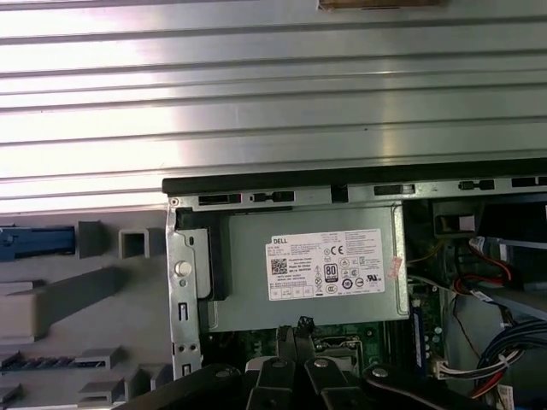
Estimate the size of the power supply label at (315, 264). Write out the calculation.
Physical size ≈ 7.7 cm
Opposite edges: (266, 268), (382, 260)
Size in the image = sqrt((382 - 266)^2 + (268 - 260)^2) = 116 px
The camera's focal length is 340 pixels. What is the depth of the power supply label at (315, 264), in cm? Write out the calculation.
Distance = focal length * physical size / size in the image = 340 * 7.7 / 116 = 22.6 cm
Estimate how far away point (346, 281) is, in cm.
22.3
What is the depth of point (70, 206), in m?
0.38
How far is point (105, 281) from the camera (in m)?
0.35
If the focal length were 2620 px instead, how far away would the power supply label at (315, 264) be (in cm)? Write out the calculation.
Distance = focal length * physical size / size in the image = 2620 * 7.7 / 116 = 173.9 cm
